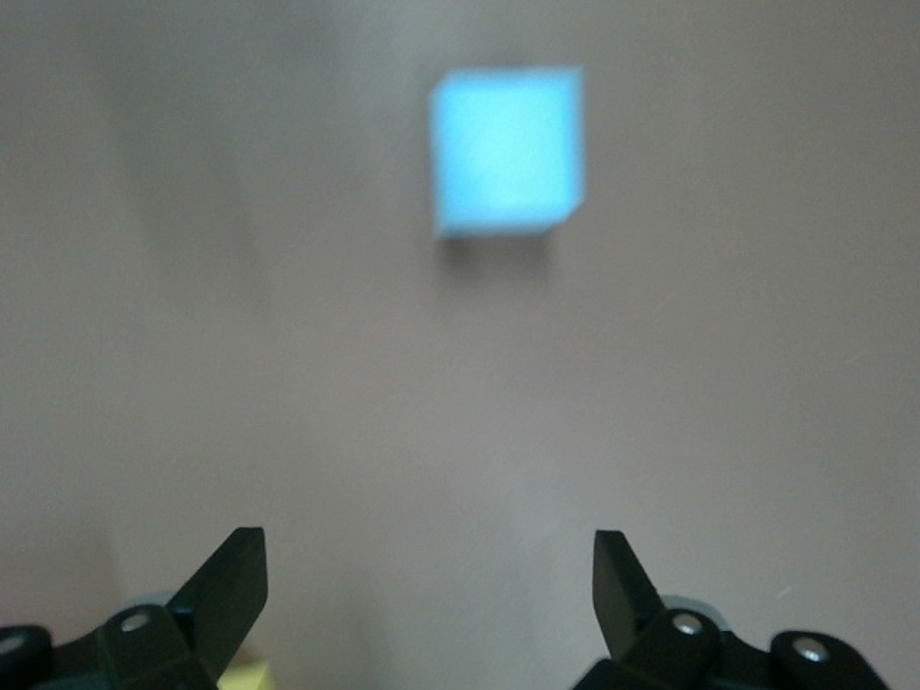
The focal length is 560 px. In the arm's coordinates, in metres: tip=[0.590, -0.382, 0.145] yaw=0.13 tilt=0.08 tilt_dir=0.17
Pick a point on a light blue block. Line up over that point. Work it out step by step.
Light blue block: pixel (506, 125)
Where the gripper would land: (425, 439)
Gap right in the picture ≈ 0.038 m
Gap up in the picture ≈ 0.152 m
Picture right, in the arm's axes = (cos(yaw), sin(yaw)) = (cos(0.13), sin(0.13)) = (0.992, 0.130)
Picture up, in the arm's axes = (-sin(yaw), cos(yaw)) = (-0.130, 0.992)
Move = gap right × picture right + gap up × picture up = 0.038 × (0.992, 0.130) + 0.152 × (-0.130, 0.992) = (0.018, 0.156) m
Target = tip + move = (0.590, -0.382) + (0.018, 0.156) = (0.608, -0.226) m
Length of the move = √(0.018² + 0.156²) = 0.157 m
Lined up already (within 0.02 m)? 0.157 ≥ 0.02, so no
